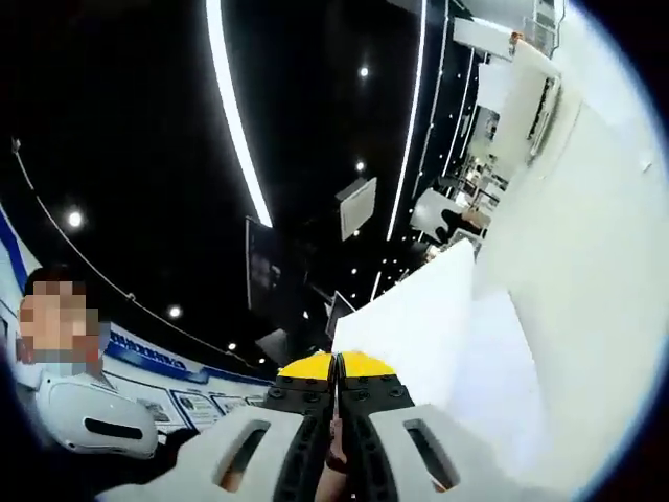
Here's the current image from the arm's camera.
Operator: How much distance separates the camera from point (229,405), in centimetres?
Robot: 217.0 centimetres.
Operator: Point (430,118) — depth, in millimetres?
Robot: 4085 millimetres.
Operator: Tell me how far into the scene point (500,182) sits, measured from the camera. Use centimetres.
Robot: 398.1 centimetres.
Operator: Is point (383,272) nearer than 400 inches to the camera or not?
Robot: Yes.
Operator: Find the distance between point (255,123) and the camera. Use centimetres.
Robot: 192.8 centimetres.
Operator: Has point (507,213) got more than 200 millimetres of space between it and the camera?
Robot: Yes.
